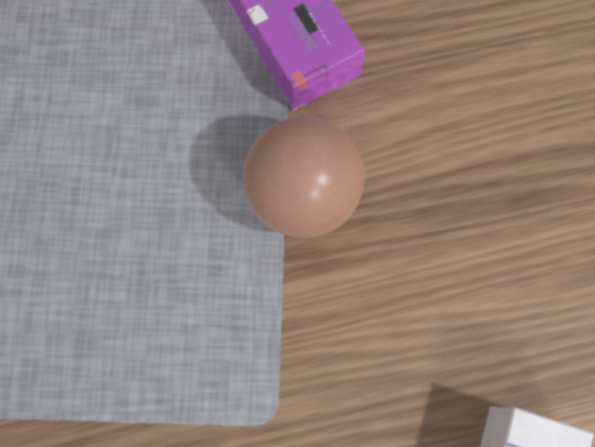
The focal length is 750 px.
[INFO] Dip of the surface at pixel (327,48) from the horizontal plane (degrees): 0
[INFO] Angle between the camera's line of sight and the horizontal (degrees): 76
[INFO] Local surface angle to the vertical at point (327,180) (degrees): 60
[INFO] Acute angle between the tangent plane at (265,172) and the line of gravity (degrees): 51
